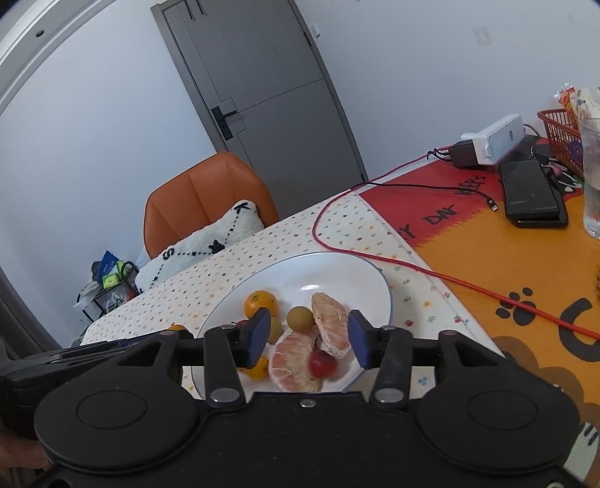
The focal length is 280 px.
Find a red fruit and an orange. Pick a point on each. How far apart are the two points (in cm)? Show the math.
Red fruit: pixel (321, 365), depth: about 20.7 cm
Orange: pixel (259, 298), depth: about 29.4 cm
Offset across the image: about 7.3 cm
Depth offset = 29.4 - 20.7 = 8.7 cm
Total distance = sqrt(offset across the image^2 + depth offset^2) = sqrt(7.3^2 + 8.7^2) = 11.4 cm
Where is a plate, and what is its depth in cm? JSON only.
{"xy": [348, 278], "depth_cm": 28.7}
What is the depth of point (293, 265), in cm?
33.1
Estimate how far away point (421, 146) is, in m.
1.061
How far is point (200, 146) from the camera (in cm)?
165.8
